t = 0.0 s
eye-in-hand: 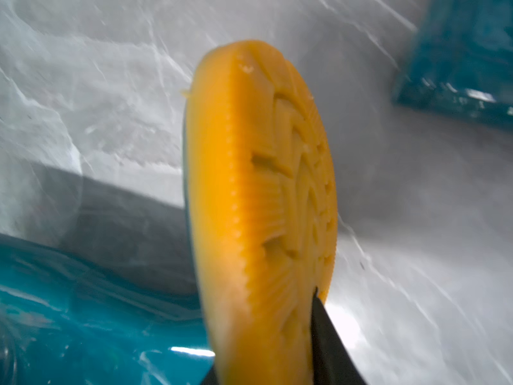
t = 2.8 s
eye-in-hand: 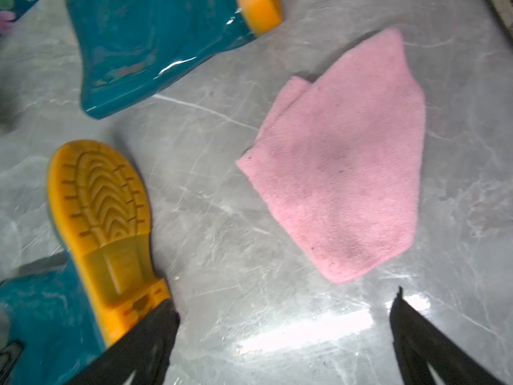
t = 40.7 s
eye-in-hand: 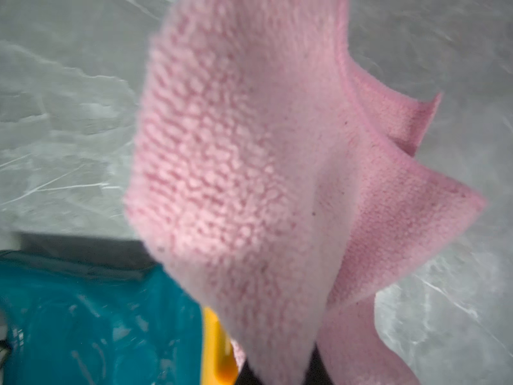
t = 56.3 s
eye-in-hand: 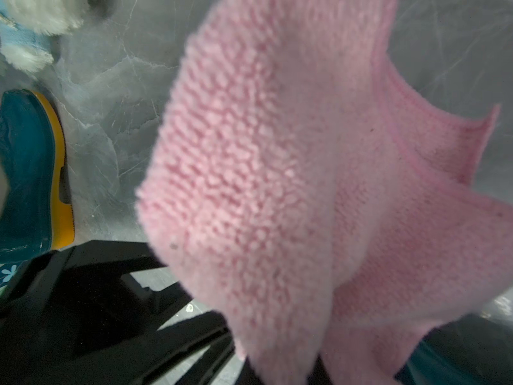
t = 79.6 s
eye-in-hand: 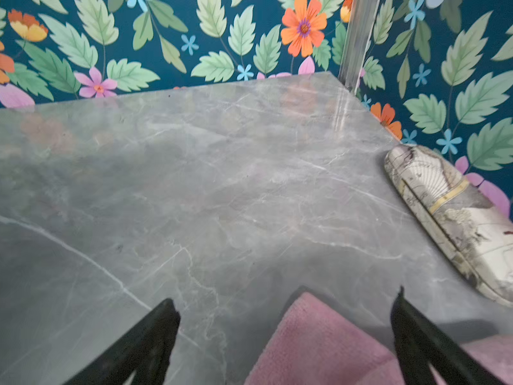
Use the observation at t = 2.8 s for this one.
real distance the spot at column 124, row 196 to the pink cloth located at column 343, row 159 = 25 cm.
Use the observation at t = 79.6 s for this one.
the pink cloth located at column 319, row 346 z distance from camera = 15 cm.
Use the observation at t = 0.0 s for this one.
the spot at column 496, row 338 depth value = 11 cm.
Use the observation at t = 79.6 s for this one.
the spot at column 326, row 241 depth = 20 cm.
